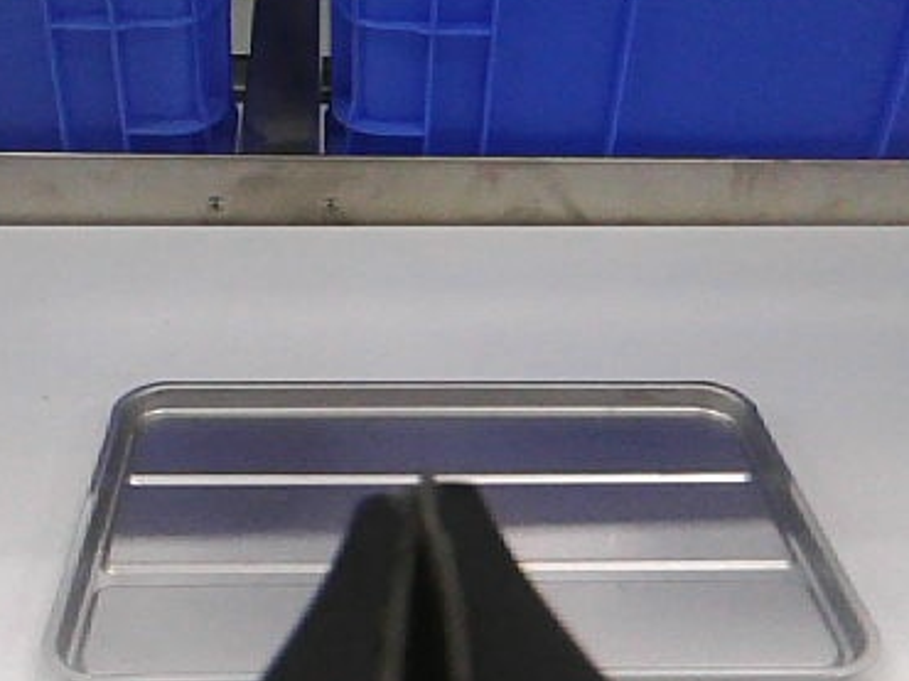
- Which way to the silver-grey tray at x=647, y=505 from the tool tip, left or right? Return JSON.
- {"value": "right"}
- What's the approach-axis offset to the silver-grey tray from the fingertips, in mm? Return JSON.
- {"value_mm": 251}
